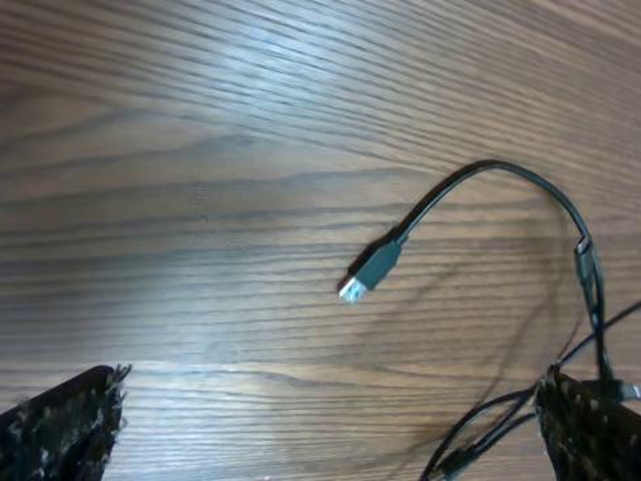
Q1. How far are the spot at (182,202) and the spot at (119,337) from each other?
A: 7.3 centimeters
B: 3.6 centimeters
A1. A

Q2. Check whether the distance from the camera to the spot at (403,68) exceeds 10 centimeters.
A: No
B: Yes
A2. B

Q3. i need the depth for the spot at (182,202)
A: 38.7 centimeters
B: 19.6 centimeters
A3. B

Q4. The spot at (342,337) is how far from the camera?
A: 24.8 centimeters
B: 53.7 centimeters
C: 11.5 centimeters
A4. A

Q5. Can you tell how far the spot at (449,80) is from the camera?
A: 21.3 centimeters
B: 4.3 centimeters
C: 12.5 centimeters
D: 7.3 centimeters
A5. A

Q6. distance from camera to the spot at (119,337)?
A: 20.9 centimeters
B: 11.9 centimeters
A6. A

